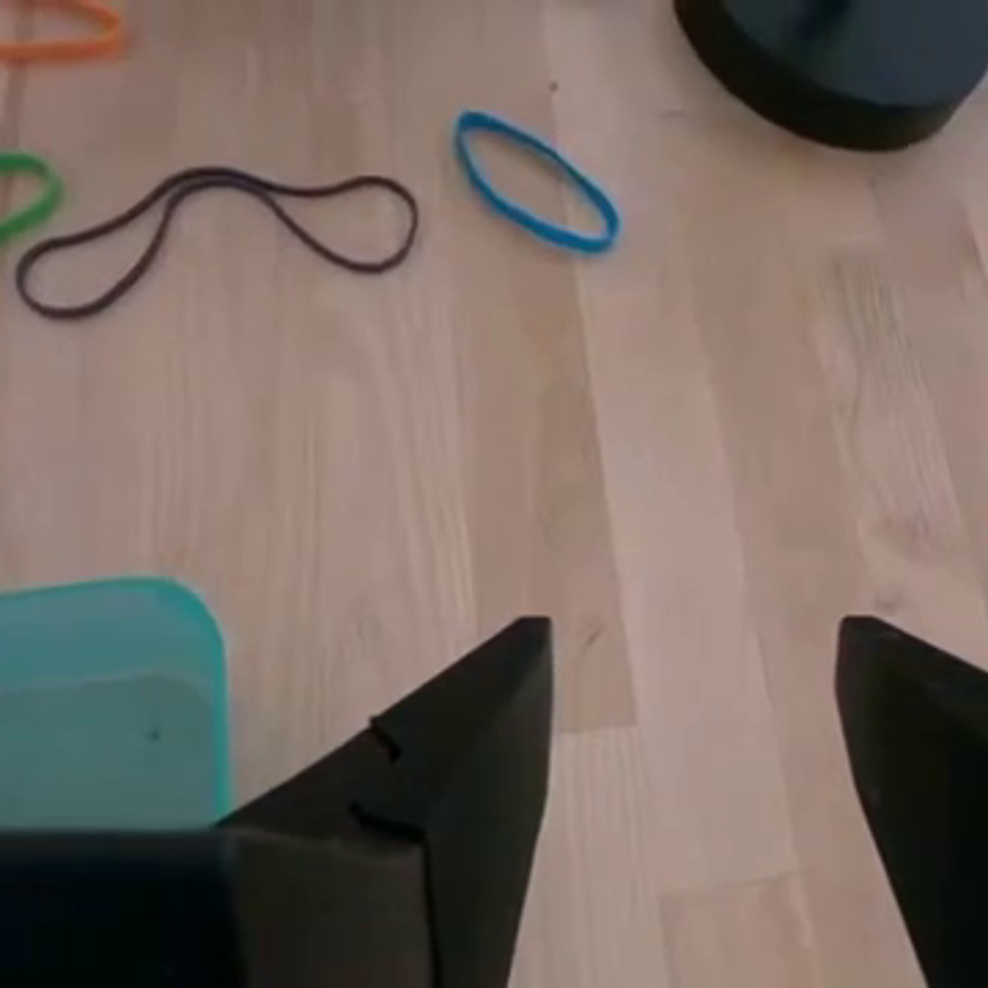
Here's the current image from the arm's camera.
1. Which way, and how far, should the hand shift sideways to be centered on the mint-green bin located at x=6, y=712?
Left by 0.169 m
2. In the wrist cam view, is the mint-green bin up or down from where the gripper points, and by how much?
Down by 0.079 m
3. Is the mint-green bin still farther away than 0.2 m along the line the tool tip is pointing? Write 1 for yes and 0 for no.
0
